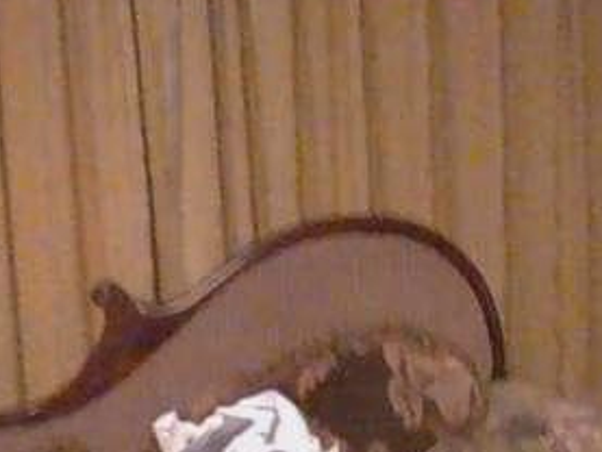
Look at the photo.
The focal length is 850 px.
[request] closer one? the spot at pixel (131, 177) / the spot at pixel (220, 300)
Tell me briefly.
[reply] The spot at pixel (220, 300) sits closer.
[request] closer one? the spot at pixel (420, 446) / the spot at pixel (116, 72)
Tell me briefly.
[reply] The spot at pixel (420, 446) sits closer.
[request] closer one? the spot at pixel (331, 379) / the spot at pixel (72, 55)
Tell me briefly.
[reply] The spot at pixel (331, 379) sits closer.
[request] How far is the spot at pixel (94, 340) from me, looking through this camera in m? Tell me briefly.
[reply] About 2.25 m from the camera.
